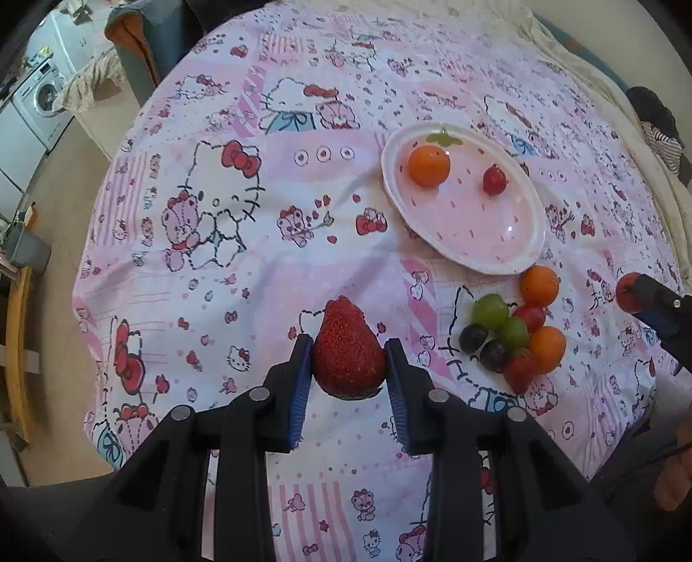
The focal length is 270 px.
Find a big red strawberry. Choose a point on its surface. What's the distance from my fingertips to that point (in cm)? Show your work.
Where the fingertips would meet: at (347, 346), depth ≈ 13.1 cm
Big red strawberry: at (348, 350), depth ≈ 10.7 cm
Ahead = object depth - fingertip depth = 10.7 - 13.1 = -2.4 cm
Right of the fingertips ≈ 0.1 cm
Down from the fingertips ≈ -0.4 cm
Total distance = √(ahead² + right² + down²) = √((-2.4)² + 0.1² + (-0.4)²) = 2.4 cm
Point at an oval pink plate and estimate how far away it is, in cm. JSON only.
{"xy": [519, 255], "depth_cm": 22.9}
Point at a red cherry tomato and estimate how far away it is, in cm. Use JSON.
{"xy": [494, 180], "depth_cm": 25.6}
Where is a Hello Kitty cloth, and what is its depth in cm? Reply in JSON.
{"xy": [216, 242], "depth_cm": 21.3}
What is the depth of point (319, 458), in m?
0.153
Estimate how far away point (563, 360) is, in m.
0.194
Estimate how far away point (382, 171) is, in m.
0.230
